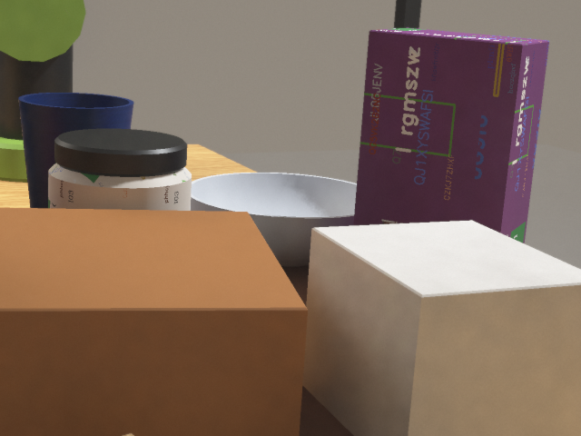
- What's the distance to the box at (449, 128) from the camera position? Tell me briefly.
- Estimated at 59.8 cm.
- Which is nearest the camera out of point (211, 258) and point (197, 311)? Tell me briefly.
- Point (197, 311) is in front.
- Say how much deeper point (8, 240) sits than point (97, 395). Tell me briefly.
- That's about 7.6 cm.
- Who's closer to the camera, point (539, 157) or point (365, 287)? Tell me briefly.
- Point (365, 287) is nearer.
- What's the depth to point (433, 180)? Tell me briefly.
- Maybe 60.9 cm.
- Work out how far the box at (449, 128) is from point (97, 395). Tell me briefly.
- Approximately 28.9 cm.
